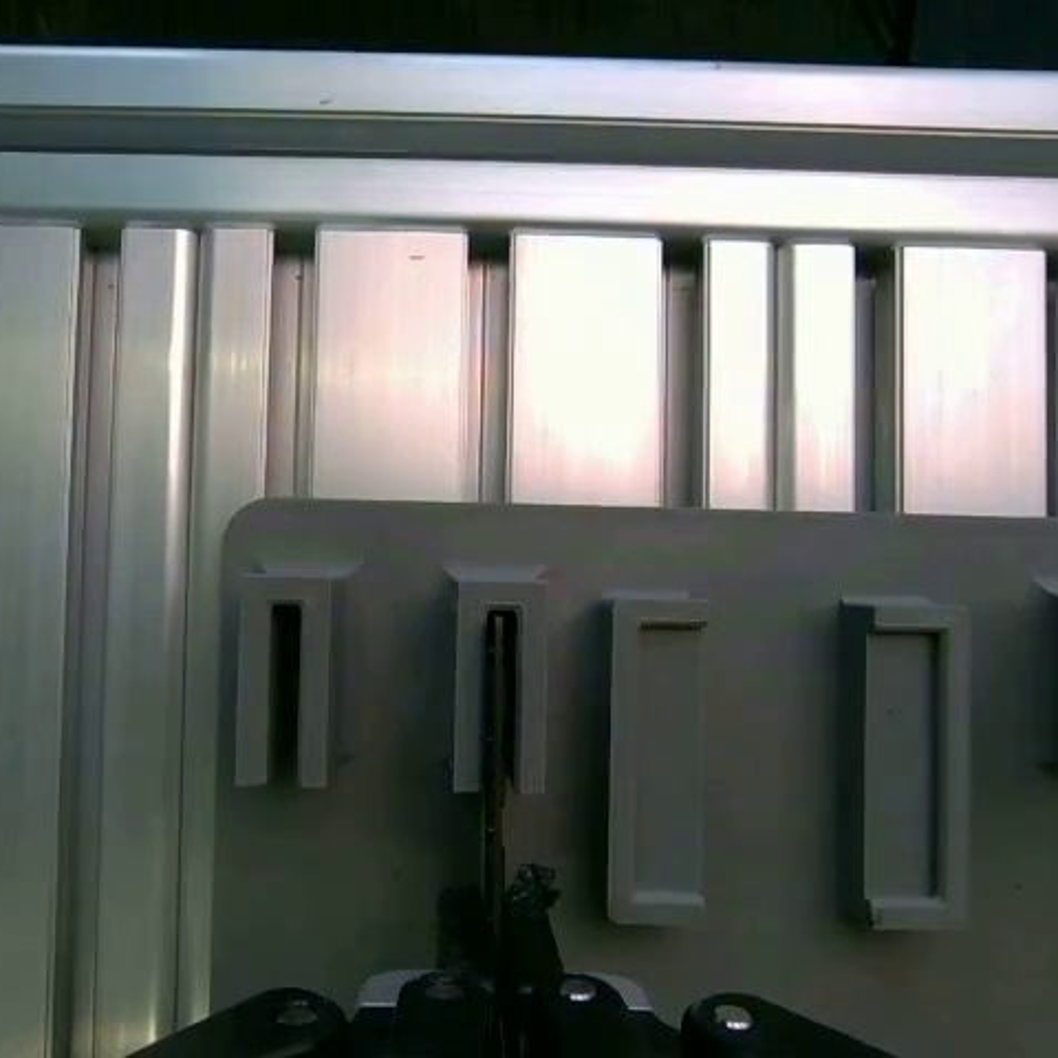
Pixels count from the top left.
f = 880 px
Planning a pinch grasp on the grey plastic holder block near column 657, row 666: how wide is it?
1.7 centimeters
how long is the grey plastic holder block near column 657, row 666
5.9 centimeters
